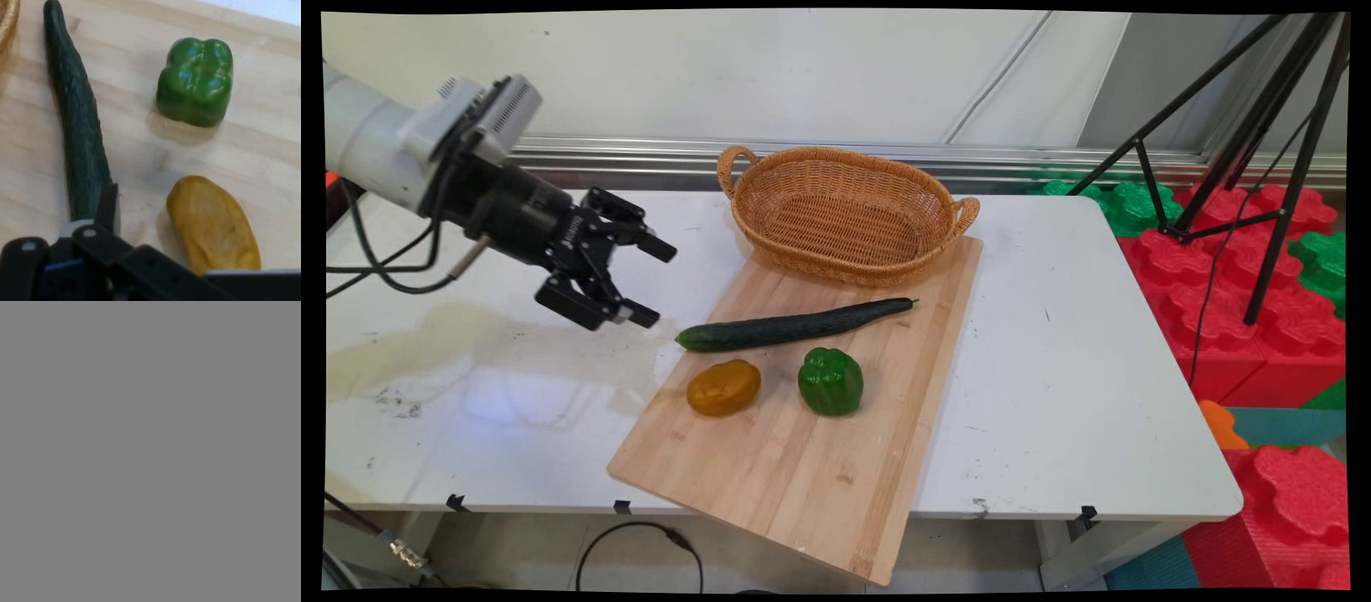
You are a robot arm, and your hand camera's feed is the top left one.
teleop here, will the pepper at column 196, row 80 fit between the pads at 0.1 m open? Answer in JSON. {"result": true}
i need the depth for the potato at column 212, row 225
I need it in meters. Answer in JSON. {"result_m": 0.344}
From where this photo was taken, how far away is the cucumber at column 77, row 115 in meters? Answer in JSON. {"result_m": 0.410}
